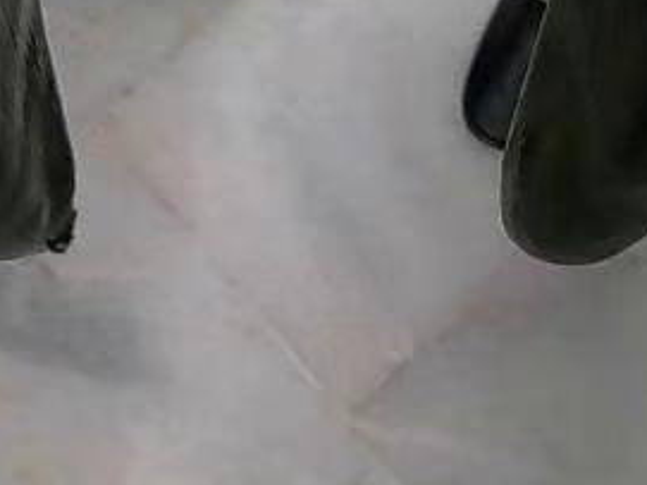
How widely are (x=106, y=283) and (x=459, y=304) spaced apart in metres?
0.232

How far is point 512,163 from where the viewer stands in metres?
0.101

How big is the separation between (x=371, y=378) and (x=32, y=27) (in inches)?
21.49

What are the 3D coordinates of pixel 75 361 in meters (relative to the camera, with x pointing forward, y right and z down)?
(0.623, -0.167, 0.080)

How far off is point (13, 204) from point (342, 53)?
0.558 meters

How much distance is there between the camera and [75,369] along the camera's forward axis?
2.043 feet

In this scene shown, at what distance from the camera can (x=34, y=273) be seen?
0.629 m

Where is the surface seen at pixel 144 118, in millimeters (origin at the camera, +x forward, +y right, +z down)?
(631, -120, -82)

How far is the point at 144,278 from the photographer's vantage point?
24.51 inches

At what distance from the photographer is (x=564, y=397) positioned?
0.602 m

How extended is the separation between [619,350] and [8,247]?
55.6 centimetres

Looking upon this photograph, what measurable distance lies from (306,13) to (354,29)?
0.034m

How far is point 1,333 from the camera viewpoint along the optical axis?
62.6 cm

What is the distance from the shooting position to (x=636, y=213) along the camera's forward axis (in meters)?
0.088

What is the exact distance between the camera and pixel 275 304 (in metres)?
0.616

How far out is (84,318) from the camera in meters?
0.624

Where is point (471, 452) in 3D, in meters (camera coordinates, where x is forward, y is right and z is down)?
(0.604, 0.094, 0.135)

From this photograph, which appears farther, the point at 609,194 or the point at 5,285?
the point at 5,285

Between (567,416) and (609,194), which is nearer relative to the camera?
(609,194)

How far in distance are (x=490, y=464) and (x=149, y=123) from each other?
0.315 meters

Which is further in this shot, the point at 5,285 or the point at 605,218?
the point at 5,285
